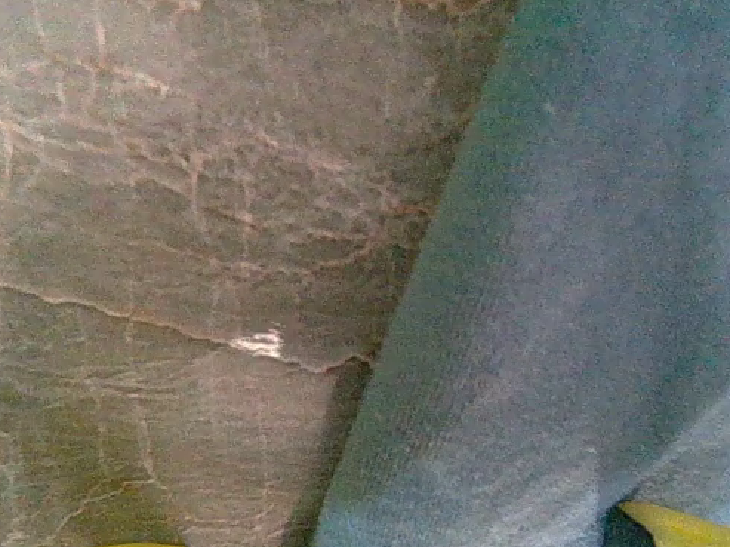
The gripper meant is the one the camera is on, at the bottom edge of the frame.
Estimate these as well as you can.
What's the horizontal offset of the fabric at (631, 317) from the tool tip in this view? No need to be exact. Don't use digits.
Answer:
Right by thirty millimetres
